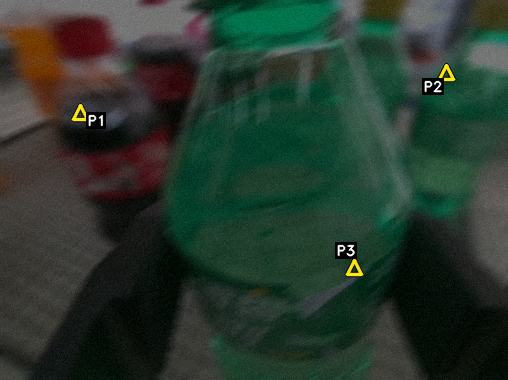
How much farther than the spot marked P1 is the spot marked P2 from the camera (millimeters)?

Something like 35 millimeters.

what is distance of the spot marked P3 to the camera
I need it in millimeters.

Close to 61 millimeters.

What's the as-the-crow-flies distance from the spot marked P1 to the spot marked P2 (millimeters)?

Around 232 millimeters, point to point.

